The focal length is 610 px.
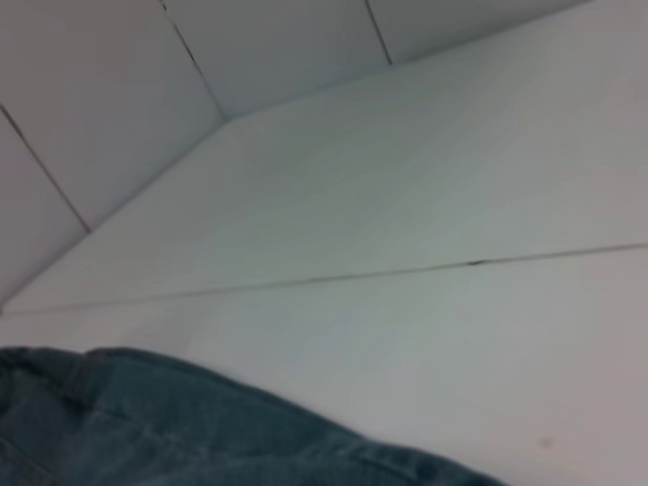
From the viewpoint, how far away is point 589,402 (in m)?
0.273

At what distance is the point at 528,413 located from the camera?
283mm

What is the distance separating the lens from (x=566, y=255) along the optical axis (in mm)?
372

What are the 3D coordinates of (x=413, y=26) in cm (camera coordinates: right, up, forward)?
(12.0, 31.4, 88.9)

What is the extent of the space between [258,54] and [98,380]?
2.350 ft

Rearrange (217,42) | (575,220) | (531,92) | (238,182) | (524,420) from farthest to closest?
1. (217,42)
2. (238,182)
3. (531,92)
4. (575,220)
5. (524,420)

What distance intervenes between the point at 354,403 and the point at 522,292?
11.7 cm

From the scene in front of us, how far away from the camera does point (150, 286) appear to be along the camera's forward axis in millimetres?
648

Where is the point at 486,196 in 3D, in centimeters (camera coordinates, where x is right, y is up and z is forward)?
(12.2, 3.7, 48.1)

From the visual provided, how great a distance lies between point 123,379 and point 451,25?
0.671m

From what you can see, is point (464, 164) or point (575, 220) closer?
point (575, 220)

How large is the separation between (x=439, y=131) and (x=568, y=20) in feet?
0.884

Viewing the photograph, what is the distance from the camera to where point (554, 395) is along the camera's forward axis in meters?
0.285

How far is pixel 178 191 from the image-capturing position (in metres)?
0.923

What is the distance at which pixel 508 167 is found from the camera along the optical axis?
50.8cm

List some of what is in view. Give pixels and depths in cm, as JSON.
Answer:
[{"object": "denim shorts", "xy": [153, 424], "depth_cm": 38.4}]

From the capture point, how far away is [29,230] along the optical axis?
0.880m

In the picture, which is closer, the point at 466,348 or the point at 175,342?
the point at 466,348
